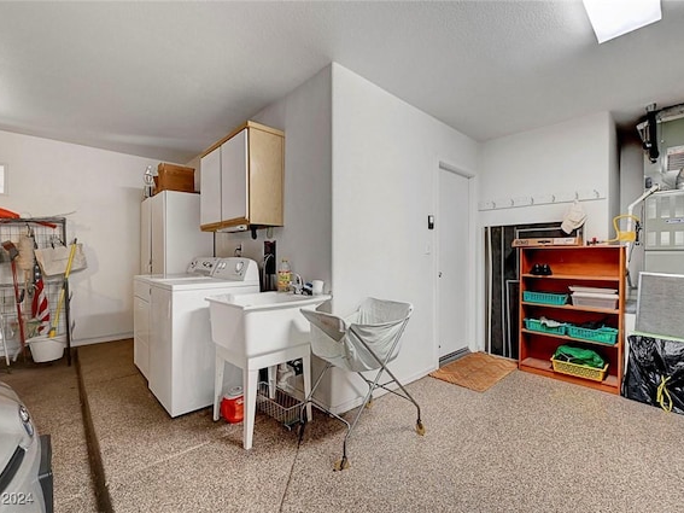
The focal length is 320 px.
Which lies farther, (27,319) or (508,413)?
(27,319)

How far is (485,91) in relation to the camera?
2.61 metres

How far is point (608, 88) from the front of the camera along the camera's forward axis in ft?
8.25

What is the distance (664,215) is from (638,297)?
722 mm

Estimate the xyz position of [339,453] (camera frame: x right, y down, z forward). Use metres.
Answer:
(-0.01, 1.14, 1.87)

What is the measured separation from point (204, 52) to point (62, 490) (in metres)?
2.60

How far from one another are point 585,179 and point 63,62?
171 inches

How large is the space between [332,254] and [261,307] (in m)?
0.64

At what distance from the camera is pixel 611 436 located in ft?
6.54

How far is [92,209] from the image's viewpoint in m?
4.12

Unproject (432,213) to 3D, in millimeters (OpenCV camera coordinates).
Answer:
(881, -422, 3104)

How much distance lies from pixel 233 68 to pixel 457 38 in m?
1.54

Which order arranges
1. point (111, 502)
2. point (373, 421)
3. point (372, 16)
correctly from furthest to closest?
point (373, 421) → point (372, 16) → point (111, 502)

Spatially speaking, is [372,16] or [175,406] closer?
[372,16]

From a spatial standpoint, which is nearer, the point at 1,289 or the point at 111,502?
the point at 111,502

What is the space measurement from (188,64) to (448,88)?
195cm

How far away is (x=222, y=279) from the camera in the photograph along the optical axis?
2832 mm

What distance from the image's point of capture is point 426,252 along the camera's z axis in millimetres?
3038

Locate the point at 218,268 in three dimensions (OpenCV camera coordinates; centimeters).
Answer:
(-112, 11, 299)

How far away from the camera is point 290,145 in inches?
105

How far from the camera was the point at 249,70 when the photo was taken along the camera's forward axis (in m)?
2.37

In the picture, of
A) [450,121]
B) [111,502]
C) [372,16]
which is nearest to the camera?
[111,502]

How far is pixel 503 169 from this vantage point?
11.8 ft
